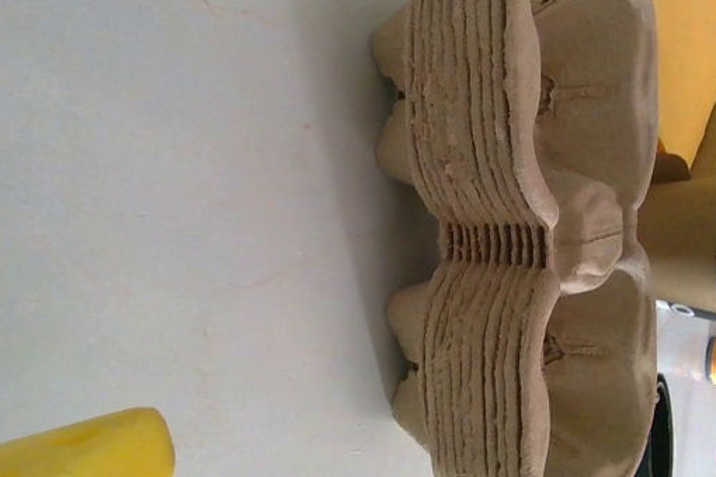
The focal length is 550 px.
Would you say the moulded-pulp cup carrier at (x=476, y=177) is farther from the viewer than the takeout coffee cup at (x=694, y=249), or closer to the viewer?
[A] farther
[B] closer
B
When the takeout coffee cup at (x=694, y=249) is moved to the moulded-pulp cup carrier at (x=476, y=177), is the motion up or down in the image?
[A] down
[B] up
B
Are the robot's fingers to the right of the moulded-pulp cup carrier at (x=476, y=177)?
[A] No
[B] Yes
A
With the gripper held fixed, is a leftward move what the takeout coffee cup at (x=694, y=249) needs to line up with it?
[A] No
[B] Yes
B
